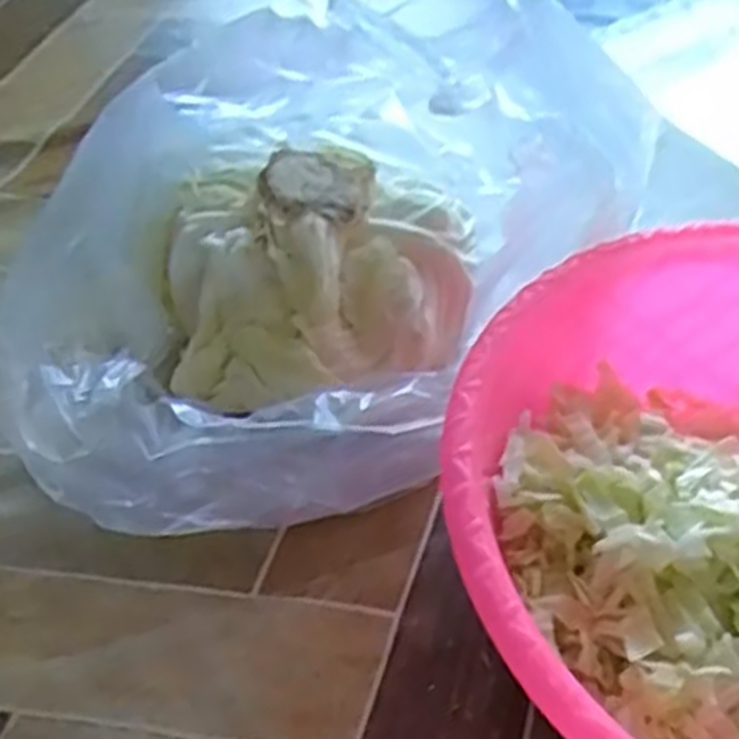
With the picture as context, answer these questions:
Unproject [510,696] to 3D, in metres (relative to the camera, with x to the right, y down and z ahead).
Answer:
(0.047, 0.110, 0.335)

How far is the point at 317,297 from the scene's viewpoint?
13.89 inches

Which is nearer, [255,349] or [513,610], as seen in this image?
[513,610]

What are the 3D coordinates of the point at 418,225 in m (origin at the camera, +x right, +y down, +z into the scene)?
(0.020, -0.059, 0.408)

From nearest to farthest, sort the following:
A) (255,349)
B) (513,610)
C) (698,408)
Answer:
(513,610), (255,349), (698,408)

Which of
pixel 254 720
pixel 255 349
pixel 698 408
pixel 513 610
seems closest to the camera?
pixel 513 610

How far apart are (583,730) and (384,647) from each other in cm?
11.5

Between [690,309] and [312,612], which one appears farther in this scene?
[690,309]

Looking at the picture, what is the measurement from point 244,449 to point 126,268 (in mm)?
107

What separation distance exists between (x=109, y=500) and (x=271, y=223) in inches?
4.53

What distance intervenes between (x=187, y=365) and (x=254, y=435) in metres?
0.062

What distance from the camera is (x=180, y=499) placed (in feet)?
1.104

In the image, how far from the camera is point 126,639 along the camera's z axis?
344 millimetres

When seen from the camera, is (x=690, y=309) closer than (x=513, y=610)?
No

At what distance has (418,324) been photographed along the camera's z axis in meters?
0.384

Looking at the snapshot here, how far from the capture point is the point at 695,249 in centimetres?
37.6

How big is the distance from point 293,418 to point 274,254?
65mm

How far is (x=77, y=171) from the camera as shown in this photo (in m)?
0.374

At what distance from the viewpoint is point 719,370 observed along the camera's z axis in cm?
40.4

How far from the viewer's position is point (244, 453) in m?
0.333

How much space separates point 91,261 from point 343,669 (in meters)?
0.180

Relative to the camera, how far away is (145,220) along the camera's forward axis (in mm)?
391

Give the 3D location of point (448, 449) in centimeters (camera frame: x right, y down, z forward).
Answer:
(2.4, 2.4, 30.0)
